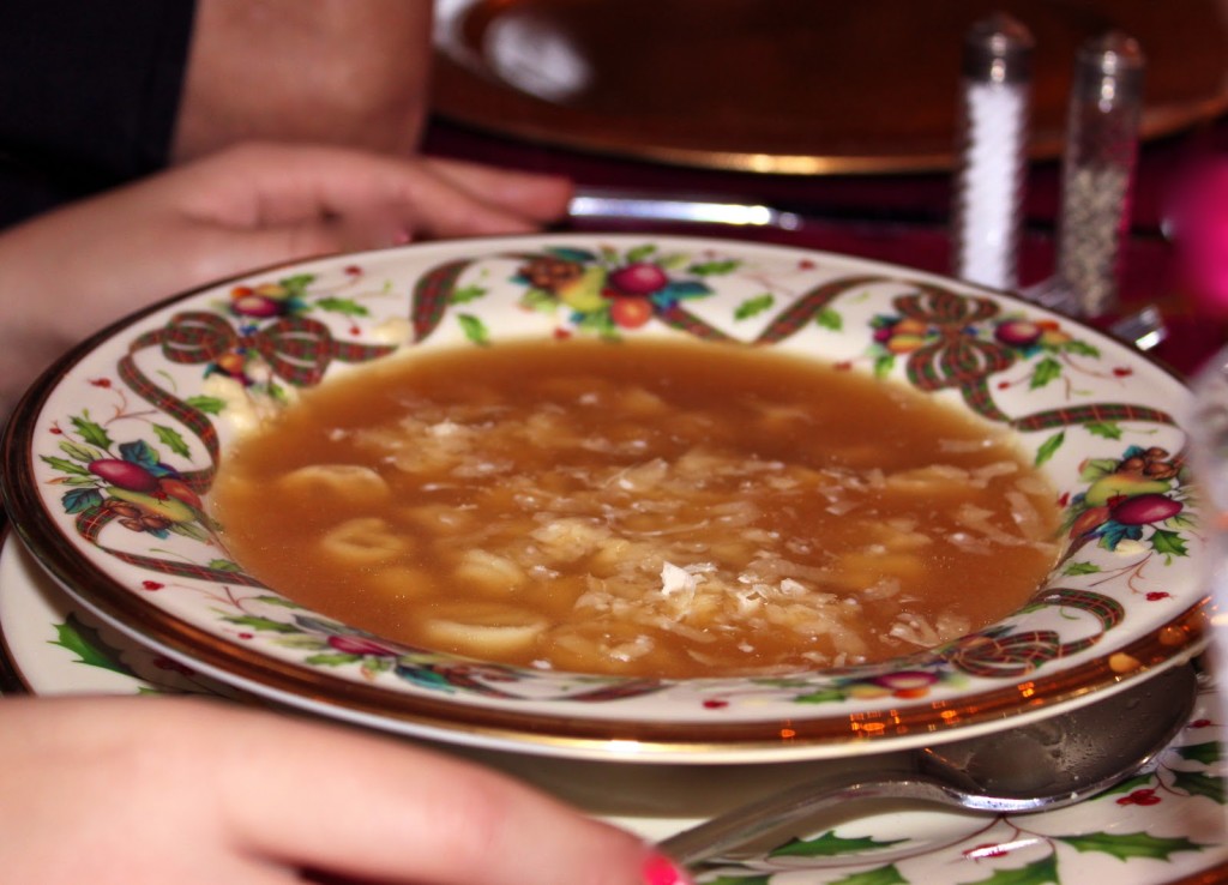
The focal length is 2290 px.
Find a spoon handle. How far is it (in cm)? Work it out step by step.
Position in the image: (801, 808)
Edge pixels: (661, 844), (961, 790)
Apparent size = √((961 − 661)² + (844 − 790)²) = 305 px
Real size ≈ 5.1 cm
Distance = focal length × real size ÷ apparent size = 2290 × 5.1 ÷ 305 = 38.3 cm
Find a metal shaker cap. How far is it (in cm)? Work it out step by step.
Position in the image: (1111, 71)
Edge pixels: (1102, 109), (1121, 34)
Apparent size = √((1121 − 1102)² + (109 − 34)²) = 77 px
Real size ≈ 2.1 cm
Distance = focal length × real size ÷ apparent size = 2290 × 2.1 ÷ 77 = 62.5 cm
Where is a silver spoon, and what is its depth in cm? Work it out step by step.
Position in the image: (983, 769)
Edge pixels: (660, 846), (1186, 717)
Apparent size = √((1186 − 660)² + (846 − 717)²) = 542 px
Real size ≈ 9.6 cm
Distance = focal length × real size ÷ apparent size = 2290 × 9.6 ÷ 542 = 40.6 cm
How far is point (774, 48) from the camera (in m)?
0.816
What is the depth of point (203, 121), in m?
0.725
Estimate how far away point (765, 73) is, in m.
0.781
